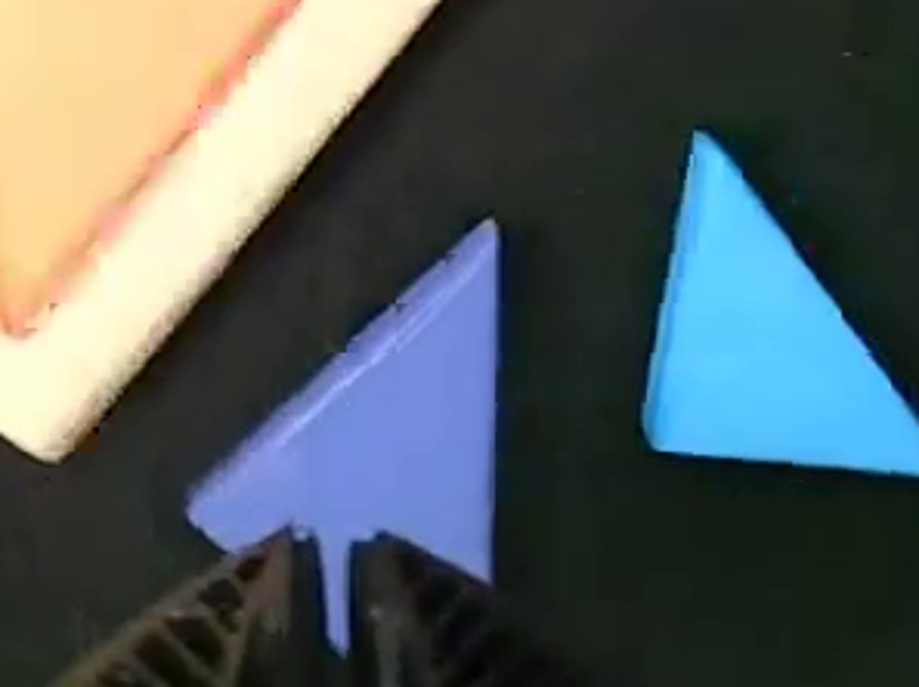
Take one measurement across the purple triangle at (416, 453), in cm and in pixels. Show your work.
Real size ≈ 2.8 cm
Edges: (331, 361), (494, 538)
Apparent size = √((494 − 331)² + (538 − 361)²) = 241 px
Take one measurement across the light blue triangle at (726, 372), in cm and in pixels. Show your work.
Real size ≈ 2.5 cm
Edges: (645, 431), (831, 298)
Apparent size = √((831 − 645)² + (431 − 298)²) = 229 px
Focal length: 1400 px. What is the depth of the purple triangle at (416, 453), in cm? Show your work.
Distance from the camera = focal length × real size / apparent size = 1400 × 2.8 / 241 = 16.3 cm
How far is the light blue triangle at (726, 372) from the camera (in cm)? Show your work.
Distance from the camera = focal length × real size / apparent size = 1400 × 2.5 / 229 = 15.3 cm
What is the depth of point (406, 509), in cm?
15.9
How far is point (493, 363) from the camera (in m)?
0.153
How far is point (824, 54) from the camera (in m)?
0.148
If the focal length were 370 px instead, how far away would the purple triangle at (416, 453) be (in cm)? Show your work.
Distance from the camera = focal length × real size / apparent size = 370 × 2.8 / 241 = 4.3 cm
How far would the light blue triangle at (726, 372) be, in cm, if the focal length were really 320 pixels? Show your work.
Distance from the camera = focal length × real size / apparent size = 320 × 2.5 / 229 = 3.5 cm
